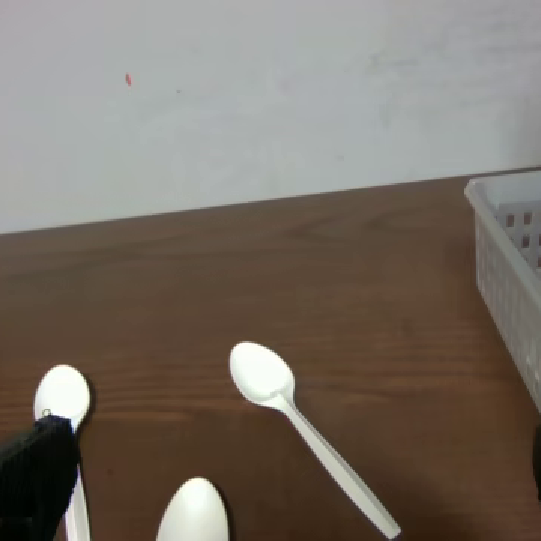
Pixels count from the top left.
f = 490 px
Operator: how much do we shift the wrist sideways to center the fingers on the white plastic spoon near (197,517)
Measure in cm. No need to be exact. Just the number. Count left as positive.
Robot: +5
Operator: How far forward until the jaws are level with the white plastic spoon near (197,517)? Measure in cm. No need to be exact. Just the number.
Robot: 10
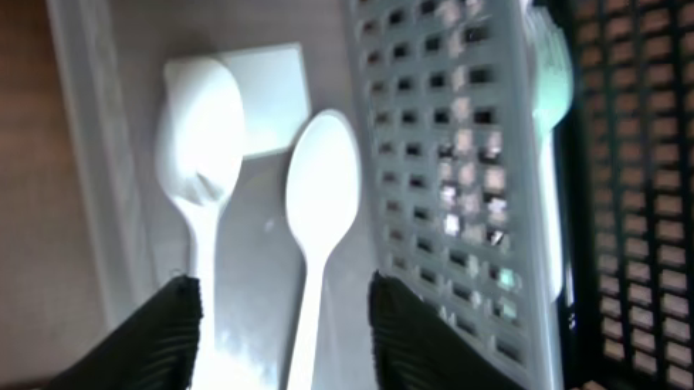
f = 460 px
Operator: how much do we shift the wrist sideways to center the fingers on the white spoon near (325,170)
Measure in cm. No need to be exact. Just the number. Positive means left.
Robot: -2
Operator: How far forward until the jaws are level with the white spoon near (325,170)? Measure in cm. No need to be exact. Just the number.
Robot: 11
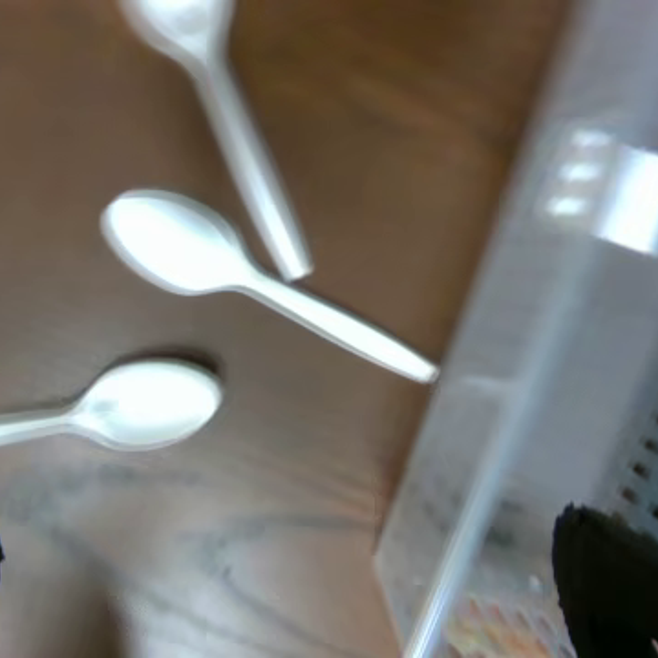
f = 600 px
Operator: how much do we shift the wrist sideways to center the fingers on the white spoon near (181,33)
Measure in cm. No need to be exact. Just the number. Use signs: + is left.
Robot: +4
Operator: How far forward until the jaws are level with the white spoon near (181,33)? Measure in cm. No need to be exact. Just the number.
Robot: 21
